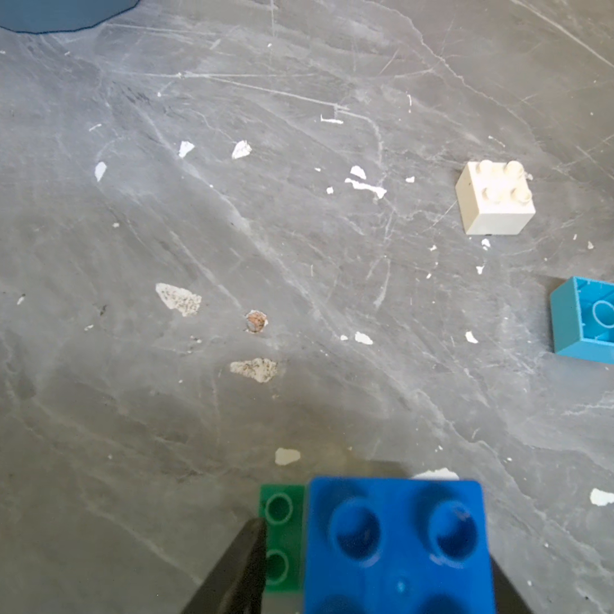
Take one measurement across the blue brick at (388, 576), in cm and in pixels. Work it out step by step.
Physical span ≈ 3.2 cm
Endpoints: (304, 576), (491, 576)
Span in pixels = 491 − 304 = 187 px
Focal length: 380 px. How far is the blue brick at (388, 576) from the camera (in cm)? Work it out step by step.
Depth = focal length × physical span / span in pixels = 380 × 3.2 / 187 = 6.5 cm
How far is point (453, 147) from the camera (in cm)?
23.3
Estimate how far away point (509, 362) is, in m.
0.185
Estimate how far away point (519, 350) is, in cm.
18.9
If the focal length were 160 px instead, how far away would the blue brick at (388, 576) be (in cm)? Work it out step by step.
Depth = focal length × physical span / span in pixels = 160 × 3.2 / 187 = 2.7 cm
